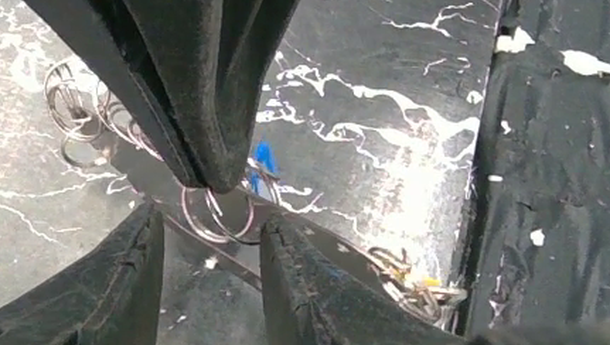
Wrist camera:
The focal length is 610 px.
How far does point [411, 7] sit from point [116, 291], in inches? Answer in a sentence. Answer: Point [411, 7] lies at a distance from point [116, 291] of about 9.9 inches.
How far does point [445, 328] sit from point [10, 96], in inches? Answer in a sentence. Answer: Point [445, 328] lies at a distance from point [10, 96] of about 8.5 inches.
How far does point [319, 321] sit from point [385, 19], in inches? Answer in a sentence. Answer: Point [319, 321] lies at a distance from point [385, 19] of about 9.6 inches.
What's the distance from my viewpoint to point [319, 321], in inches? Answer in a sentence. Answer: From the look of it, point [319, 321] is 3.1 inches from the camera.
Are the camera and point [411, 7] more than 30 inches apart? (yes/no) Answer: No.
